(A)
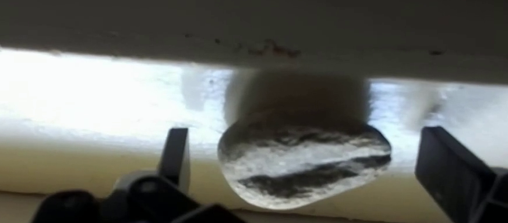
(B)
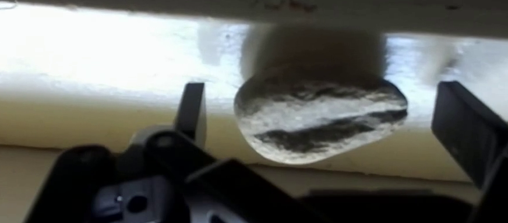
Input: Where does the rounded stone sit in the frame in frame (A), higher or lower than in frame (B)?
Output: Lower.
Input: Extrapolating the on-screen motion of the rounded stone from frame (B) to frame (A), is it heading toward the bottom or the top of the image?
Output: The bottom.
